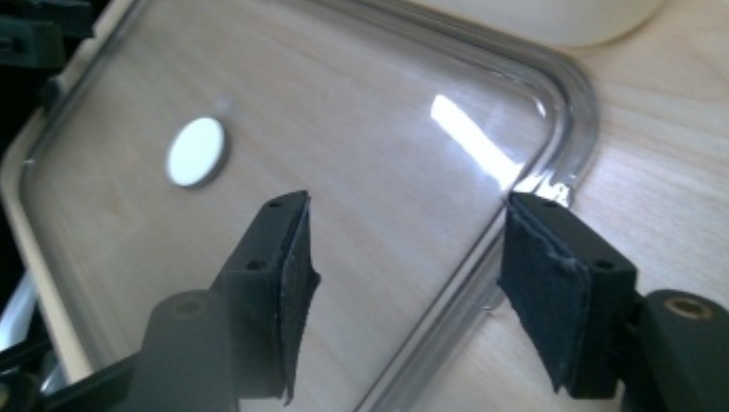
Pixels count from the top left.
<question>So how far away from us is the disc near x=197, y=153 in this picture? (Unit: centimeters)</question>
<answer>Approximately 21.6 centimetres</answer>
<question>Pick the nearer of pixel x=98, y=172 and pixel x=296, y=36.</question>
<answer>Pixel x=296, y=36</answer>
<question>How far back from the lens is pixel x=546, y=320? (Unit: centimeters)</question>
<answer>Approximately 8.1 centimetres</answer>
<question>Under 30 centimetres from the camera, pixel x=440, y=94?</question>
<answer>Yes</answer>
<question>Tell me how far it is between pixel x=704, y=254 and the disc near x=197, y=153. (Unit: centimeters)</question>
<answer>Approximately 19.6 centimetres</answer>
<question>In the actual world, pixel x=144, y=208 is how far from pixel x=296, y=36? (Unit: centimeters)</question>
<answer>Approximately 11.4 centimetres</answer>
